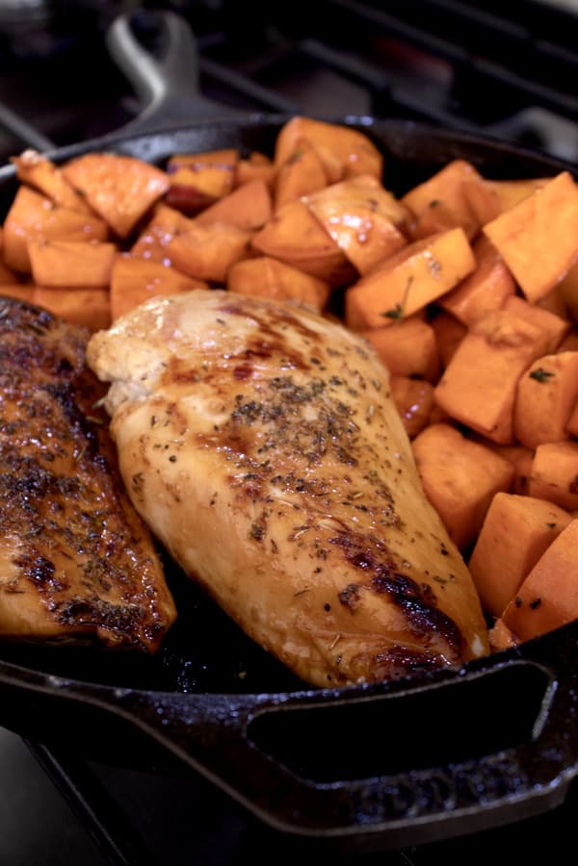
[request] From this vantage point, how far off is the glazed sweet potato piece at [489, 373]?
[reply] 41.8 cm.
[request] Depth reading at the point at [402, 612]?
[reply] 34.0 cm.
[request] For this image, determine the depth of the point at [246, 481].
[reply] 35.9 cm.
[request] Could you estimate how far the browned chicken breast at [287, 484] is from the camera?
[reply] 35.9 cm.
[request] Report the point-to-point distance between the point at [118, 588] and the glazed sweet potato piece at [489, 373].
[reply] 14.6 cm.
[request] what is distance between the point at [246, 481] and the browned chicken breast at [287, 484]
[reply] 1.2 cm.
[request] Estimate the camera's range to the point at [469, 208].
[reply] 47.9 cm.
